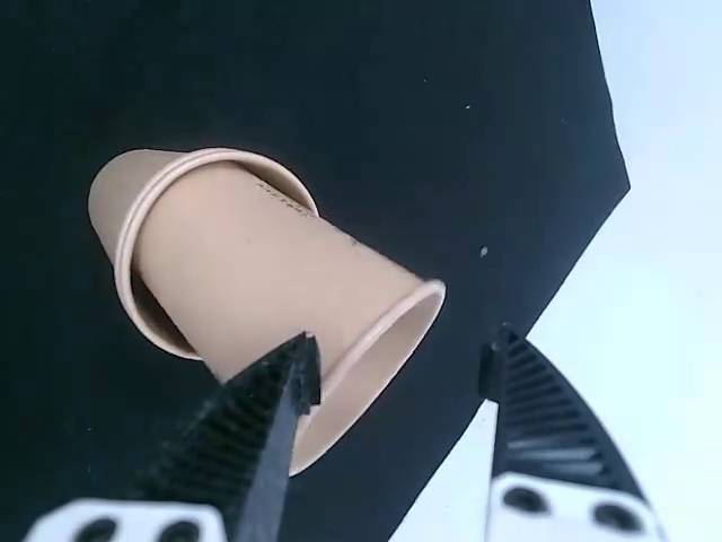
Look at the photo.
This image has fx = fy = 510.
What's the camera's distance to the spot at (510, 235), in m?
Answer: 0.465
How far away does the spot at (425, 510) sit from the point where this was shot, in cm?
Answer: 51.9
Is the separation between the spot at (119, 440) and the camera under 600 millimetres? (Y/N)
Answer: Y
